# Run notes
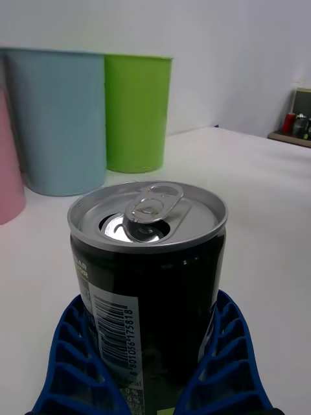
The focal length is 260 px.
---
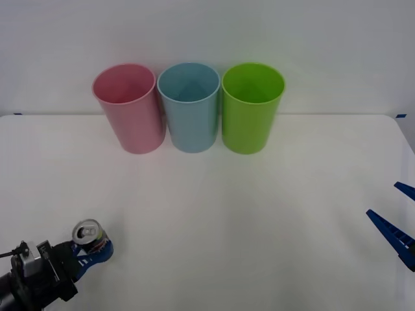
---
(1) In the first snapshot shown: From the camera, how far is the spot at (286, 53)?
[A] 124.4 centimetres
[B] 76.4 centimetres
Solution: [A]
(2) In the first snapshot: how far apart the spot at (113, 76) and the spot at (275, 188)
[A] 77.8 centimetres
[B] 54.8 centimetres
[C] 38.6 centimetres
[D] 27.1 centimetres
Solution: [C]
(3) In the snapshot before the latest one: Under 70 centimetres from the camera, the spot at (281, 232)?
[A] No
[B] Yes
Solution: [B]
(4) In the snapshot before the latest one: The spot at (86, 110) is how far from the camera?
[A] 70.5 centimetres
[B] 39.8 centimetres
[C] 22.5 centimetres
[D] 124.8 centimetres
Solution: [B]
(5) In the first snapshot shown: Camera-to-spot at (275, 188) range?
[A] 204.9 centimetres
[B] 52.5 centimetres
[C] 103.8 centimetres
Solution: [B]
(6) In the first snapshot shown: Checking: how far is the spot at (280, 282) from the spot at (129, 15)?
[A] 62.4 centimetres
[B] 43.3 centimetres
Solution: [A]
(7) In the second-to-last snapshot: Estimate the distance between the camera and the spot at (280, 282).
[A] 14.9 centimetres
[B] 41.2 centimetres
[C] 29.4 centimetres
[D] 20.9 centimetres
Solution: [C]
